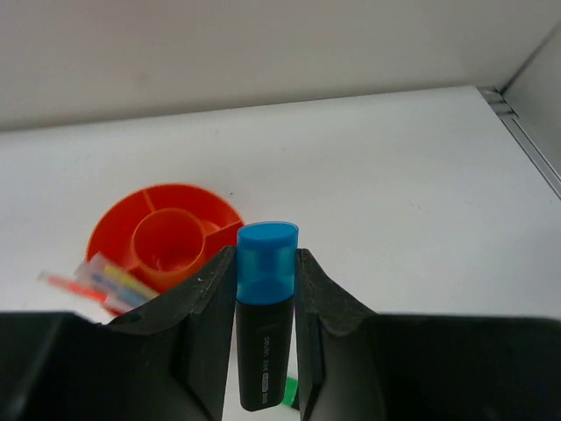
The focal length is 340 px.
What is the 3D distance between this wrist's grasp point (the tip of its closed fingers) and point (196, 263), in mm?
158

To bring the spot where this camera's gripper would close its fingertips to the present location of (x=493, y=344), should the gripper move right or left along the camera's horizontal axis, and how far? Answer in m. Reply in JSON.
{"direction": "right", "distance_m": 0.026}

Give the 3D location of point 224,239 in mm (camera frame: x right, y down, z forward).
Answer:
(-50, 22, 332)

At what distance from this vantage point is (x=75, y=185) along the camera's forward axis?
1.424ft

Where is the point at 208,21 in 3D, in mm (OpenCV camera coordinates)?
(-82, -233, 407)

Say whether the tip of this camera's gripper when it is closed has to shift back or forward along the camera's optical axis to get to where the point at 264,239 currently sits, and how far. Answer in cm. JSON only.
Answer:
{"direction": "back", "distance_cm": 2.0}

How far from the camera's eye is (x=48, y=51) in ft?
1.252

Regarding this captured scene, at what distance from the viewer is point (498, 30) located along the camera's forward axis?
0.571 meters

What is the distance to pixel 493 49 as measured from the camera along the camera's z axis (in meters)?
0.611

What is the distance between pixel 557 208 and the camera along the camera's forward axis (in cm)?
55.7

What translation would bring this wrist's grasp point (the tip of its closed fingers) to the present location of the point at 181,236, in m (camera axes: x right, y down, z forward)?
(-0.088, 0.003, 0.184)

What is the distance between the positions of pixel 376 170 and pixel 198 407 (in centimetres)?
49.7

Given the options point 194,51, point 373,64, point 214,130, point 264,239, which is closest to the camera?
point 264,239

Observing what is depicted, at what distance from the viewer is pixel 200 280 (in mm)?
104

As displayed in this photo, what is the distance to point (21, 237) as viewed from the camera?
1.289ft

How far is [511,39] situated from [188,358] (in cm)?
77.0

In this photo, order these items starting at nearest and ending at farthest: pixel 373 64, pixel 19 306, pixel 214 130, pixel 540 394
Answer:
pixel 540 394
pixel 19 306
pixel 214 130
pixel 373 64

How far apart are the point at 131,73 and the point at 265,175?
21.9 centimetres

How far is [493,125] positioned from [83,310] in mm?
717

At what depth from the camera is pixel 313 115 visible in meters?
0.562

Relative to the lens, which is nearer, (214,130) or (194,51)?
(194,51)

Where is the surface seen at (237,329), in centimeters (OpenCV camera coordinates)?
(-1.7, 4.9, 14.8)

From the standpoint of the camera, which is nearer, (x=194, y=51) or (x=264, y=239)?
(x=264, y=239)

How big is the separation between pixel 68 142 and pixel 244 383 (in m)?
0.441

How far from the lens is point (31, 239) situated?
15.49 inches

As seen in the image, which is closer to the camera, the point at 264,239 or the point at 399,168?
the point at 264,239

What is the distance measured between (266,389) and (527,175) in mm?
621
